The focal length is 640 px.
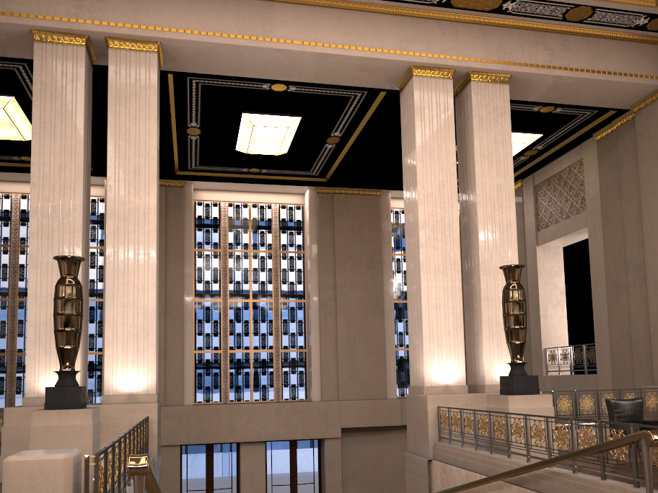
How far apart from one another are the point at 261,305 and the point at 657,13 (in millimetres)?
10827

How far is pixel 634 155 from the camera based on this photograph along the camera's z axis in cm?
1259

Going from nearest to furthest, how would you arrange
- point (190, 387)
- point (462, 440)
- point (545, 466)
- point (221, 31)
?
point (545, 466) < point (462, 440) < point (221, 31) < point (190, 387)

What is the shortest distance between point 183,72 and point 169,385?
7823 millimetres

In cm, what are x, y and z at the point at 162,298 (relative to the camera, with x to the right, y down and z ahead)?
(-411, 130, 1575)

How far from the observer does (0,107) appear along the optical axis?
39.5 ft

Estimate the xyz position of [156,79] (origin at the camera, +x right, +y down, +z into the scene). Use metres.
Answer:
(-2.58, -2.48, 9.91)

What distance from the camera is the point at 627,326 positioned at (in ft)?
40.9

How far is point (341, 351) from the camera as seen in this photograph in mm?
16411

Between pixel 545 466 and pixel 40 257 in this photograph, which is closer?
pixel 545 466

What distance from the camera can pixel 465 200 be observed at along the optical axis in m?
11.1

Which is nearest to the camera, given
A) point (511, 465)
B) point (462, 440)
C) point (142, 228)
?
point (511, 465)

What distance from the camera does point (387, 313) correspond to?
17.0 meters

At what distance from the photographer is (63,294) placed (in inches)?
300

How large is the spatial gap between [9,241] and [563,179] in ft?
44.4

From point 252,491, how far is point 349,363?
4013 mm

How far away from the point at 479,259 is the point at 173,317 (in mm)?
8412

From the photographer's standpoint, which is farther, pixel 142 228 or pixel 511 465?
pixel 142 228

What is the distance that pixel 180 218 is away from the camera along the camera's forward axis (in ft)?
53.5

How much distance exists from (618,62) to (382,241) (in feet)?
24.5

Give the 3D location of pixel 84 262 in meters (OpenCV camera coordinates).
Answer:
(-3.56, 0.25, 9.37)

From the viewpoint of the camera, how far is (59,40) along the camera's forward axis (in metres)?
9.72

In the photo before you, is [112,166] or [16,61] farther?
[16,61]
